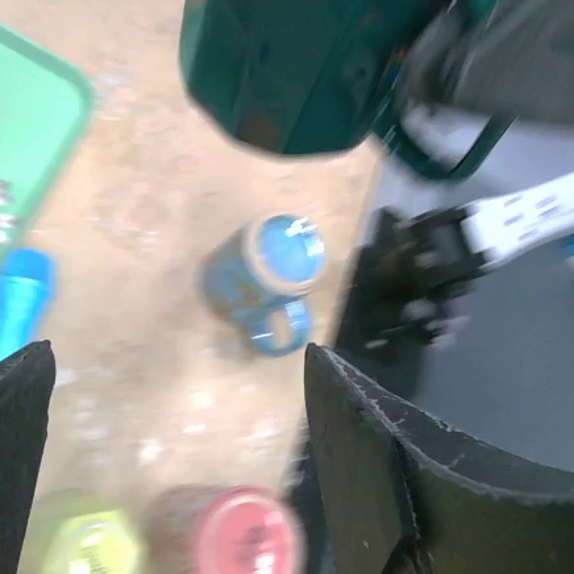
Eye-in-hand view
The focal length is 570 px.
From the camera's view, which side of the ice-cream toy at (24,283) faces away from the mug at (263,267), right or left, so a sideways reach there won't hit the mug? left
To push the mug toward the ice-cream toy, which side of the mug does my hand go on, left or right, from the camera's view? right
